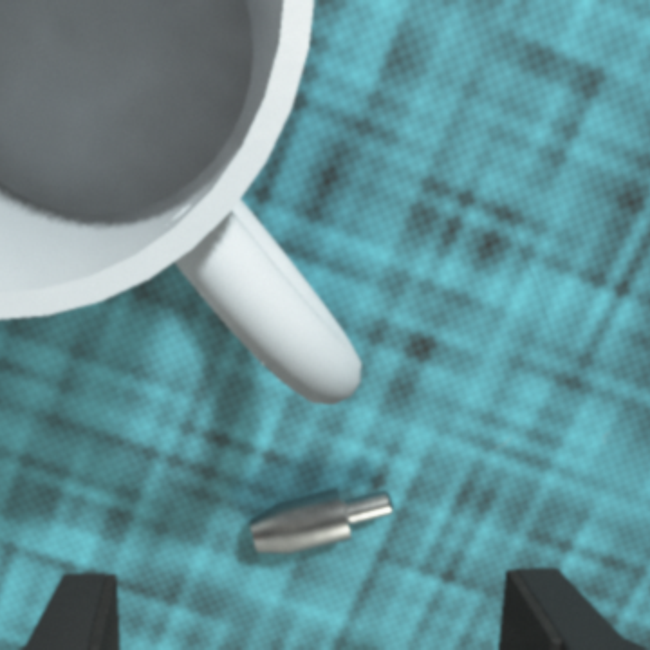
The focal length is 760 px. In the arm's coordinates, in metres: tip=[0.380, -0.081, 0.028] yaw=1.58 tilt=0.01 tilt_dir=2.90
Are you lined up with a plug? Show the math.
Plug: at (315, 520)
Where the gripper would land: (284, 488)
Offset right in the picture: about 0.006 m
Offset up in the picture: about -0.002 m
Picture right, in the arm's axes = (cos(yaw), sin(yaw)) = (cos(1.58), sin(1.58)) = (-0.009, 1.000)
Picture up, in the arm's axes = (-sin(yaw), cos(yaw)) = (-1.000, -0.009)
Move = offset right * picture right + offset up * picture up = 0.006 * (-0.009, 1.000) + (-0.002) * (-1.000, -0.009) = (0.002, 0.006) m
Target = tip + move = (0.380, -0.081) + (0.002, 0.006) = (0.382, -0.075) m
Distance to move = sqrt(0.002^2 + 0.006^2) = 0.006 m
Lined up (within 0.02 m)? 0.006 < 0.02, so yes
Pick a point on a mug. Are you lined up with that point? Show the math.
Mug: at (9, 150)
Where the gripper would land: (284, 488)
Offset right in the picture: about -0.057 m
Offset up in the picture: about 0.078 m
Picture right, in the arm's axes = (cos(yaw), sin(yaw)) = (cos(1.58), sin(1.58)) = (-0.009, 1.000)
Picture up, in the arm's axes = (-sin(yaw), cos(yaw)) = (-1.000, -0.009)
Move = offset right * picture right + offset up * picture up = -0.057 * (-0.009, 1.000) + 0.078 * (-1.000, -0.009) = (-0.077, -0.058) m
Target = tip + move = (0.380, -0.081) + (-0.077, -0.058) = (0.303, -0.139) m
Distance to move = sqrt((-0.077)^2 + (-0.058)^2) = 0.096 m
Lined up (within 0.02 m)? 0.096 >= 0.02, so no
